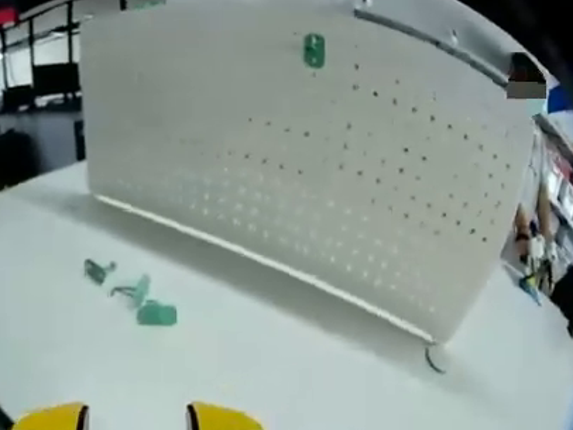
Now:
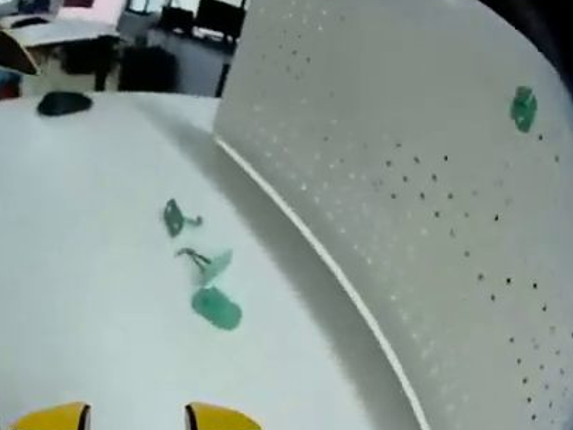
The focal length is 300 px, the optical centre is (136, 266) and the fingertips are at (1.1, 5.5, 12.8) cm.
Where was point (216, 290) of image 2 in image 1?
[150, 302]
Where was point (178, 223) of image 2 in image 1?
[101, 273]
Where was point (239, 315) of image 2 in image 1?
[174, 311]
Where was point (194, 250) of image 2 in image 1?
[120, 286]
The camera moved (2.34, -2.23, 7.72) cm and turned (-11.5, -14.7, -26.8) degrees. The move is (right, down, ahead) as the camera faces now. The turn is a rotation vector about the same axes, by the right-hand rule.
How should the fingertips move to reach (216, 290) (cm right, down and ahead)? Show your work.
In image 1: (150, 302)
Lens distortion: small
Corrected for the turn = (150, 302) rotated by (11.5, 14.7, 26.8) degrees = (222, 264)
Disparity in y = 264 - 290 = -26 px
Pixels from centre = 264 - 266 = -2 px
Depth = (focal length * move down - pixels from centre * move ahead) / disparity = (300 * (-2.23) - (-2) * 7.72) / (-26) = (-669 - (-15.44)) / (-26) = -653.56 / (-26) = 25.1 cm
Right of the camera ~ 6.9 cm
Down from the camera ~ 2.1 cm
Offset = (right, down, depth) - fingertips = (6.9, 2.1, 25.1) - (1.1, 5.5, 12.8) = (5.8, -3.4, 12.3) cm
Would closing now pinch that exact spot? no
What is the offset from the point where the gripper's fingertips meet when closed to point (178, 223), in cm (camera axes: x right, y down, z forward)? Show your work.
In image 1: (101, 273)
Lens distortion: too large to triangulate
Estimated depth ~ 29.6 cm
Right of the camera = (x - centre x) * depth / focal length = (178 - 136) * 29.6 / 300 = 4.1 cm
Down from the camera = (y - centre y) * depth / focal length = (223 - 266) * 29.6 / 300 = -4.2 cm
Offset = (right, down, depth) - fingertips = (4.1, -4.2, 29.6) - (1.1, 5.5, 12.8) = (3.0, -9.7, 16.8) cm
Would closing now pinch that exact spot? no
